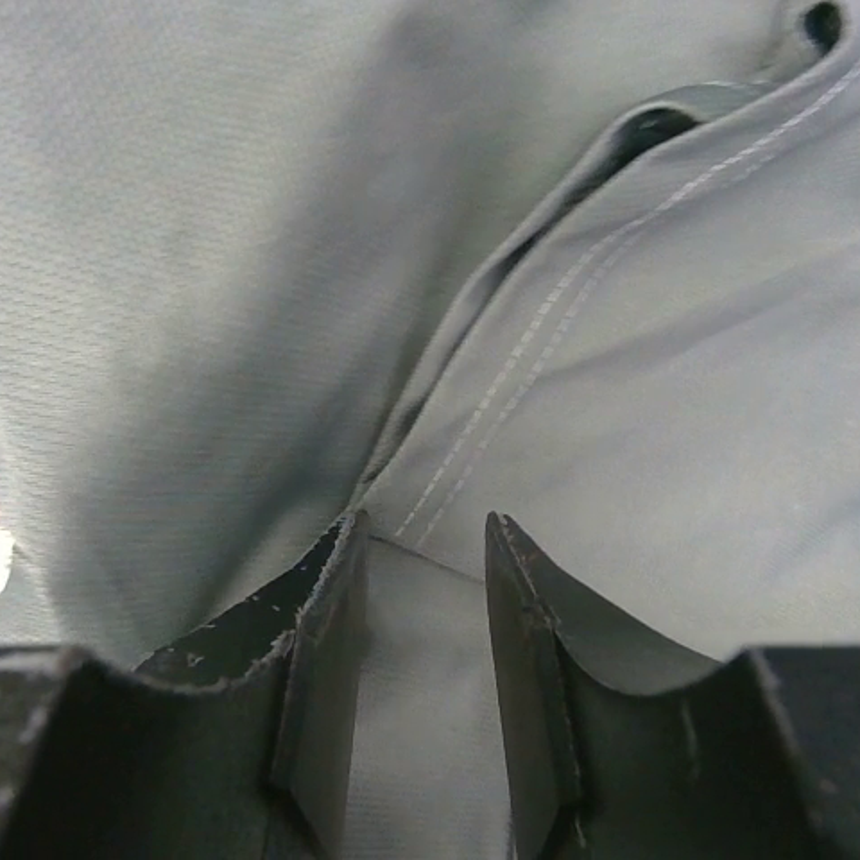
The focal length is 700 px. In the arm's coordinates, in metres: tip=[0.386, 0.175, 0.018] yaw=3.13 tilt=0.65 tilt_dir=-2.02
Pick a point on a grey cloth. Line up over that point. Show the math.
Grey cloth: pixel (264, 300)
Where the gripper would land: (410, 510)
Gap right in the picture ≈ -0.030 m
Gap up in the picture ≈ 0.050 m
Picture right, in the arm's axes = (cos(yaw), sin(yaw)) = (cos(3.13), sin(3.13)) = (-1.000, 0.012)
Picture up, in the arm's axes = (-sin(yaw), cos(yaw)) = (-0.012, -1.000)
Move = gap right × picture right + gap up × picture up = -0.030 × (-1.000, 0.012) + 0.050 × (-0.012, -1.000) = (0.029, -0.050) m
Target = tip + move = (0.386, 0.175) + (0.029, -0.050) = (0.415, 0.125) m
Distance to move = √(0.029² + (-0.050)²) = 0.058 m
Already lined up (within 0.02 m)? 0.058 ≥ 0.02, so no
